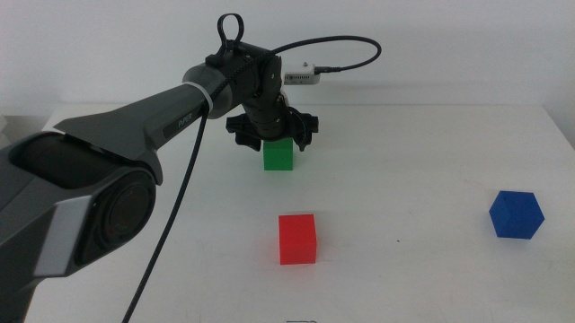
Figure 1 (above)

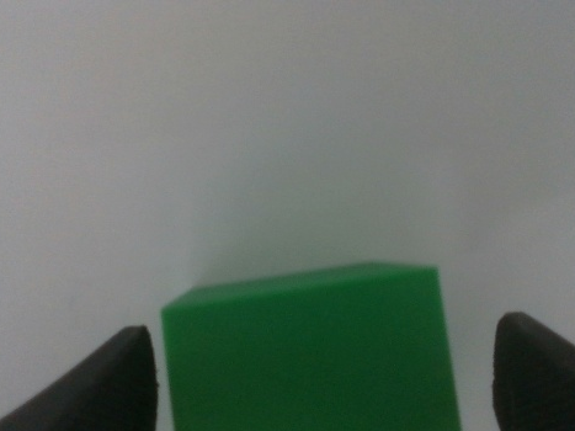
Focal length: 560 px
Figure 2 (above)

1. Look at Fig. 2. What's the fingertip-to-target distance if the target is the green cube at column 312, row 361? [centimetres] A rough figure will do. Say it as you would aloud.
one centimetre
